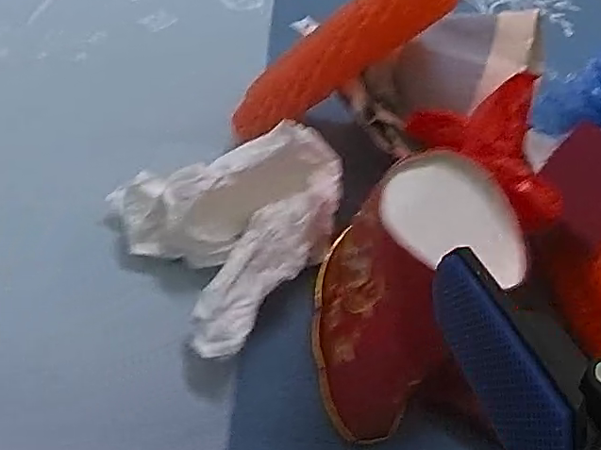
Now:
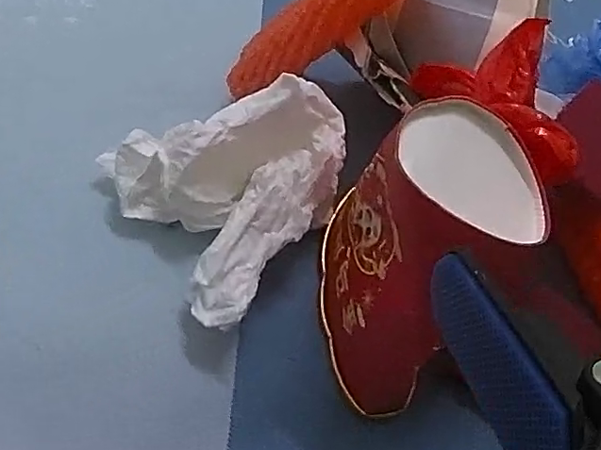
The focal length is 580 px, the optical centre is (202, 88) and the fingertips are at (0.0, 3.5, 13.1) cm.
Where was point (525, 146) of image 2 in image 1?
[509, 197]
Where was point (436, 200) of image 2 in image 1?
[419, 248]
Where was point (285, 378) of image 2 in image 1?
[279, 406]
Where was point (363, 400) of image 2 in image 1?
[352, 427]
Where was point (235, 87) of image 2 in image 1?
[239, 127]
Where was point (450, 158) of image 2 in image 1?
[434, 209]
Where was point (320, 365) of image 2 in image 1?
[312, 395]
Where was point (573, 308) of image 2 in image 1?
[562, 333]
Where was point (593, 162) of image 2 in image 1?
[578, 207]
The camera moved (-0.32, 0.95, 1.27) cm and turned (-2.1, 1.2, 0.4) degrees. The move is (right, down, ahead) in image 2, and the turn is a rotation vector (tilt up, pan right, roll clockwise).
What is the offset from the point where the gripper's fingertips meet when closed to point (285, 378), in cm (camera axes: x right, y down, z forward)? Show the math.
Match in image 1: (279, 406)
Lens distortion: too large to triangulate
Estimated depth ~ 17.1 cm
Right of the camera ~ 2.7 cm
Down from the camera ~ 9.5 cm
From the fingertips = (right, down, depth) - fingertips = (2.7, 9.5, 17.1) - (0.0, 3.5, 13.1) = (2.7, 6.0, 4.0) cm
Between the fingers? no
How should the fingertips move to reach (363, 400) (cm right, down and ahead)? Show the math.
Match in image 1: (352, 427)
Lens distortion: too large to triangulate
Estimated depth ~ 15.7 cm
Right of the camera ~ 5.0 cm
Down from the camera ~ 9.7 cm
From the fingertips = (right, down, depth) - fingertips = (5.0, 9.7, 15.7) - (0.0, 3.5, 13.1) = (5.0, 6.2, 2.6) cm
Between the fingers? no
